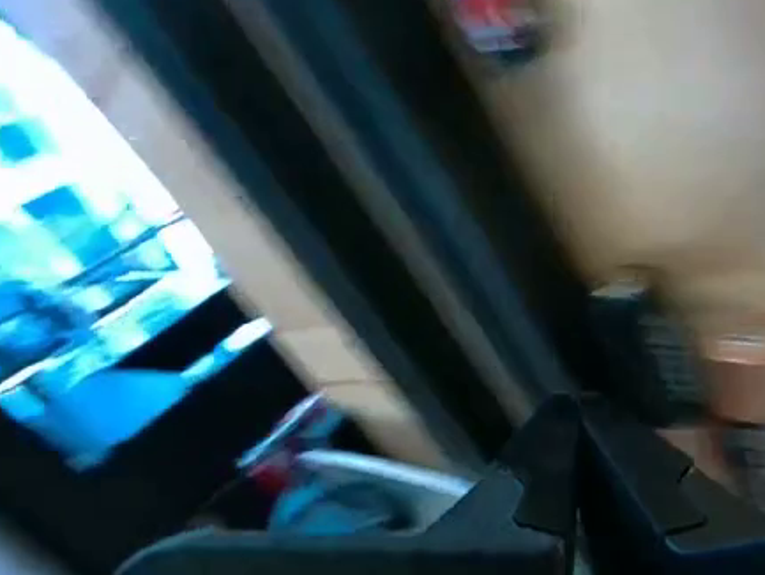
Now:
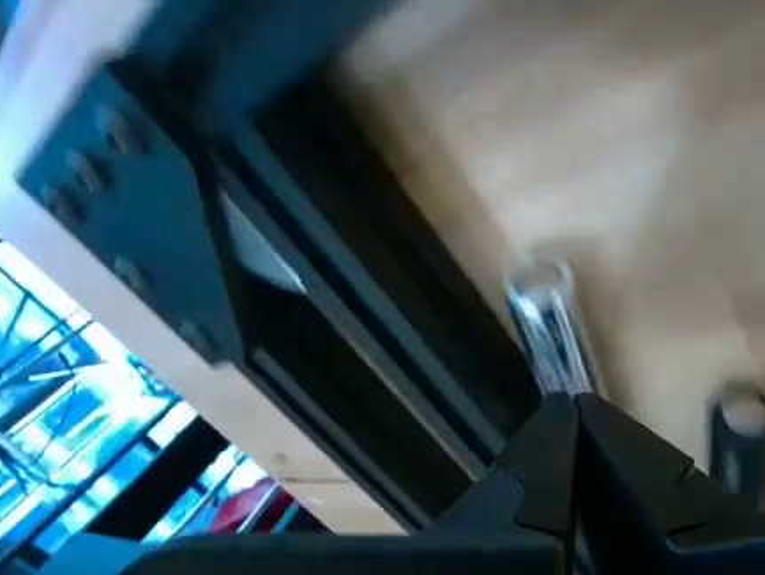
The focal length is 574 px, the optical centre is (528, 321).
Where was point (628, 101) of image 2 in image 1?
out of view
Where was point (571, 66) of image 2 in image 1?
out of view
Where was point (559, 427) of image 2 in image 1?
on the gripper
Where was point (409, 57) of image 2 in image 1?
out of view
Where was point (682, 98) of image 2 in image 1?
out of view
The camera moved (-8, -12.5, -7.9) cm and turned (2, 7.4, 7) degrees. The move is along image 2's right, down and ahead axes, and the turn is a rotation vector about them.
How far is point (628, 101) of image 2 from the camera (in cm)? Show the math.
In image 1: out of view, so can't triangulate
Depth by eye ≈ 8.8 cm
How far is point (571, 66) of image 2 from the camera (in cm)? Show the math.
In image 1: out of view, so can't triangulate
Depth by eye ≈ 8.8 cm
